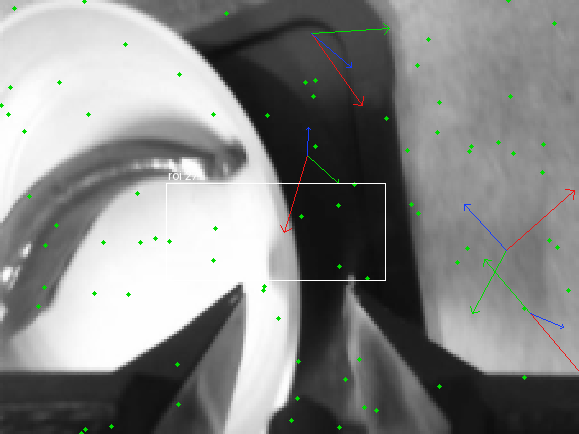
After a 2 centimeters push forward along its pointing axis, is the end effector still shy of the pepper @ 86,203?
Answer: Yes.
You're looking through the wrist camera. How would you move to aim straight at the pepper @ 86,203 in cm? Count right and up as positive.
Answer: -8.4, 1.8
